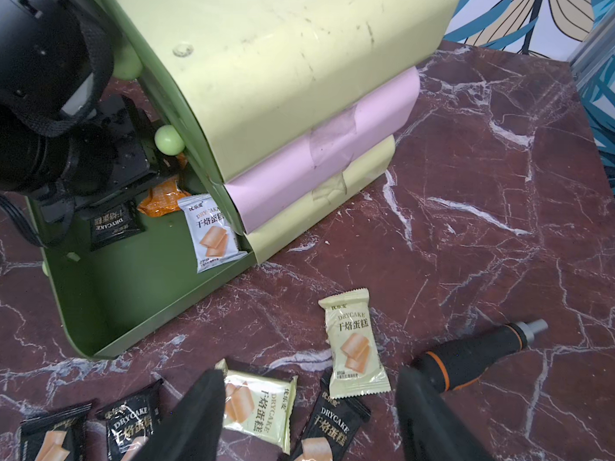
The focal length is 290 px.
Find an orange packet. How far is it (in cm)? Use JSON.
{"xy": [164, 195], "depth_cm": 33.3}
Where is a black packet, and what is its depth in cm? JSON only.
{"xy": [51, 432], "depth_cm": 24.4}
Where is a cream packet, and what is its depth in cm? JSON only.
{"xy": [358, 376], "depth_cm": 26.8}
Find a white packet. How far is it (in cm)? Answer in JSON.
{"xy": [213, 237], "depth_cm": 31.6}
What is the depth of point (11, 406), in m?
0.26
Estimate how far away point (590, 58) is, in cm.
51.2
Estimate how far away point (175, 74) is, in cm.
13.0
